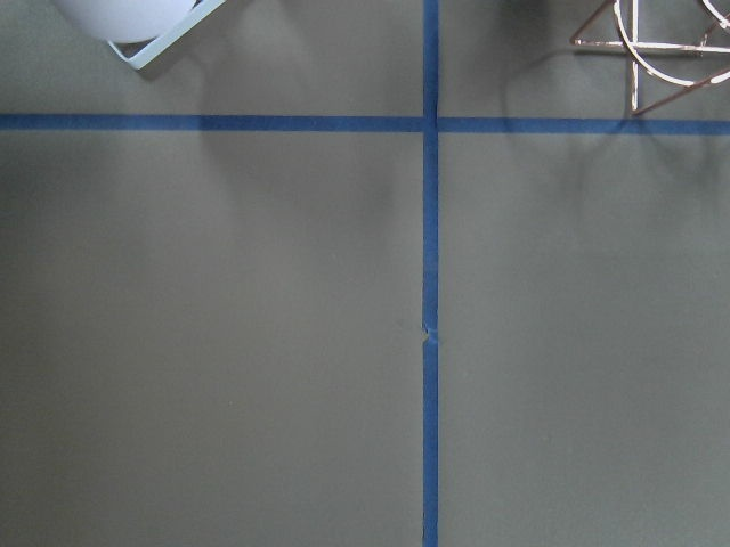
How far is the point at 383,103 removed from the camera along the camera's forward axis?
338 mm

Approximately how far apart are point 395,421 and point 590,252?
0.551 ft

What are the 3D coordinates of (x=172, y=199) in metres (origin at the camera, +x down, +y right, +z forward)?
(-0.048, -0.121, 0.334)

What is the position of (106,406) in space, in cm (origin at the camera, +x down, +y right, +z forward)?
(8.2, -16.4, 33.6)

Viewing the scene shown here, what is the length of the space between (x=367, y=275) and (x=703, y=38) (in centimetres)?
26.7

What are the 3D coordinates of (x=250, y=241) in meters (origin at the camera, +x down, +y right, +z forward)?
(-0.023, -0.073, 0.337)

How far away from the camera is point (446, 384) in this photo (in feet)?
1.132

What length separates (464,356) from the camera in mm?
345

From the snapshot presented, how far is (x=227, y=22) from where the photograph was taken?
0.332m

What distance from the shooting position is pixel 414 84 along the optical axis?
33.8cm

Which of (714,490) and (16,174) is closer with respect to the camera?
(16,174)

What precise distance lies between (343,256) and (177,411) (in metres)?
0.145

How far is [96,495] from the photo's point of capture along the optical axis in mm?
338

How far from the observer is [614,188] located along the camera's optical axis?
1.133 ft

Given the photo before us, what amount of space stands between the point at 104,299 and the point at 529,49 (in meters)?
0.314

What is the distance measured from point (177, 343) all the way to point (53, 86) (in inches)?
7.00

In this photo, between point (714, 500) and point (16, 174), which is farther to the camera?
point (714, 500)

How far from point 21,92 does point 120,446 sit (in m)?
0.230

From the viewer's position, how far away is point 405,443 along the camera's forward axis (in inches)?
13.59

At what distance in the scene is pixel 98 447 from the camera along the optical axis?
1.106ft
